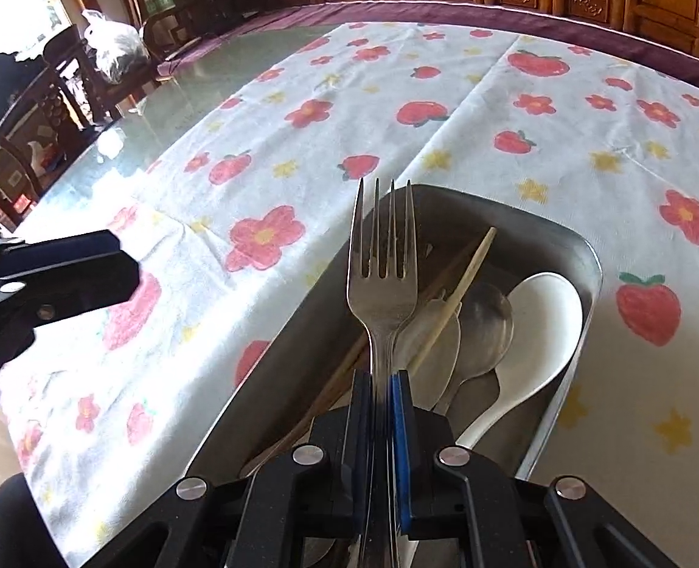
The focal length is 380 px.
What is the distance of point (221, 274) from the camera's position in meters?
0.278

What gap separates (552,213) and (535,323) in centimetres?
10.9

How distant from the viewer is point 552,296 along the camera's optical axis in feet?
0.548

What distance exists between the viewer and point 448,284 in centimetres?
20.1

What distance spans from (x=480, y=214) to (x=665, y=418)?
160 millimetres

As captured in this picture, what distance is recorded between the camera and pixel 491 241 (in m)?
0.193

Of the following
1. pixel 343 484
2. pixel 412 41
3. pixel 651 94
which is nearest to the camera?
pixel 343 484

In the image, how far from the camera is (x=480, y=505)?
0.199ft

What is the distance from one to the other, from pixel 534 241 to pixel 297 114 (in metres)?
0.317

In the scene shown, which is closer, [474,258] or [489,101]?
[474,258]

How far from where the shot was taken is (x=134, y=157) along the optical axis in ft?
1.554

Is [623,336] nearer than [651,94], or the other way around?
[623,336]

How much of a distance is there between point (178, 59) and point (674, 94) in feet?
5.083

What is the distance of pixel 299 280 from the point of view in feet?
0.835

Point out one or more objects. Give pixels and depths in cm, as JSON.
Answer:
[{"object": "shiny metal fork", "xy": [382, 270], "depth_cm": 15.2}, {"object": "dull grey metal tray", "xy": [577, 258], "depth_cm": 16.0}]

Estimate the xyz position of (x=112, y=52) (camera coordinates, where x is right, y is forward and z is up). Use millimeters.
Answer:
(-1131, 1235, 1070)

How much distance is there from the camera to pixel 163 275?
29.8 centimetres

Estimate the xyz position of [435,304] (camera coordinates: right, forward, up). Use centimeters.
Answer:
(4.4, 19.0, -1.1)
